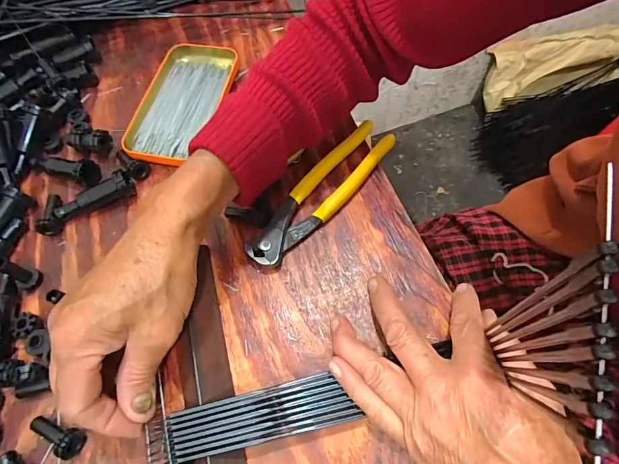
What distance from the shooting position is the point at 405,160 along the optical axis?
1.265 meters

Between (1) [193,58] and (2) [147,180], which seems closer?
(2) [147,180]

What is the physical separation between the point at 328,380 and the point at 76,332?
0.152 m

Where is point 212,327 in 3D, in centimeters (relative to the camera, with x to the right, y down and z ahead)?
(-7.2, 7.1, 29.2)

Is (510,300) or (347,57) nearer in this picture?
(347,57)

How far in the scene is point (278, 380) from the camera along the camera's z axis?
0.905 ft

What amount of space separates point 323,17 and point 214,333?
235mm

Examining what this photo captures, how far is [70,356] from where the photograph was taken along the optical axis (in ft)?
0.697

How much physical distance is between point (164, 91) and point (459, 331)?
353mm

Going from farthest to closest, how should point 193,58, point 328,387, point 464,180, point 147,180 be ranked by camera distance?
point 464,180 → point 193,58 → point 147,180 → point 328,387

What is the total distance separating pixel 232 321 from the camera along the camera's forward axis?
0.979 feet

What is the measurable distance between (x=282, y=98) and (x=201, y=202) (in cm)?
9.0

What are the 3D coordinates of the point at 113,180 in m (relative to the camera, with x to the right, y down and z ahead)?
(-0.170, -0.044, 0.342)

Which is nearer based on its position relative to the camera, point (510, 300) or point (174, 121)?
point (174, 121)

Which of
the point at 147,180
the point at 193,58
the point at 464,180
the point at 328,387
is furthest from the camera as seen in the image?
the point at 464,180

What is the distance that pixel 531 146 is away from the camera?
115.4 cm

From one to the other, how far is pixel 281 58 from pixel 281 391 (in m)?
0.223

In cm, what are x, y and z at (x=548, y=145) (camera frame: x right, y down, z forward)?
(69.1, -25.0, 114.6)

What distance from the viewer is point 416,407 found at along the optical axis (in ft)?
0.764

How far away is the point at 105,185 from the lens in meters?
0.342

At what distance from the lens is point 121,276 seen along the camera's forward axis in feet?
0.731

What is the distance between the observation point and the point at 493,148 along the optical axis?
1.179m

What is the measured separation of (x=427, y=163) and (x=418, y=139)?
10.0 centimetres
